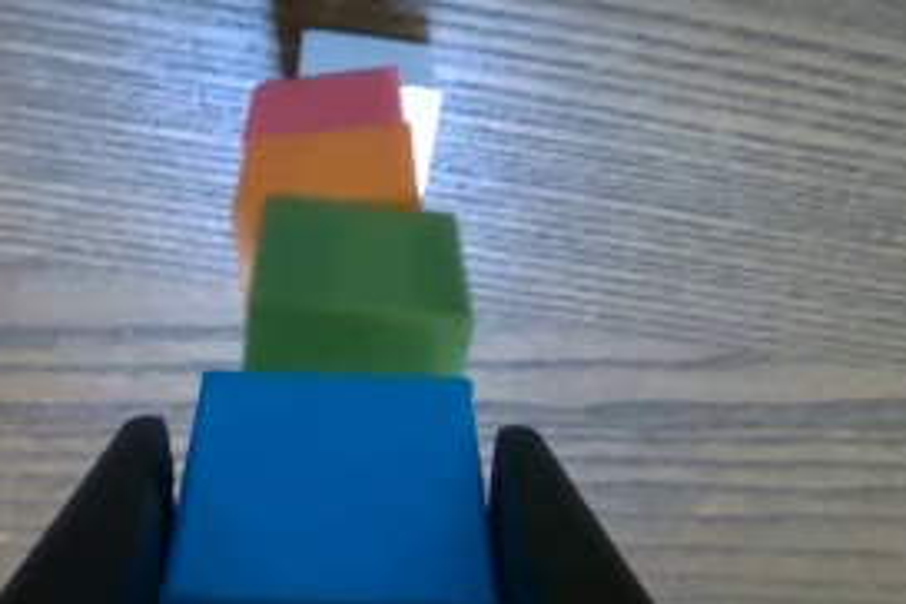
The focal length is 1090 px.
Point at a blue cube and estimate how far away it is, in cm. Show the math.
Position in the image: (330, 582)
Endpoints: (170, 557), (489, 557)
Size in pixels = 489 - 170 = 319 px
Actual size ≈ 2.4 cm
Distance from the camera = focal length · actual size / size in pixels = 1090 · 2.4 / 319 = 8.2 cm
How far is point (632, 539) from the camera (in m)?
0.268
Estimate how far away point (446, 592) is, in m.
0.078
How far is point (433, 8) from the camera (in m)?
0.214
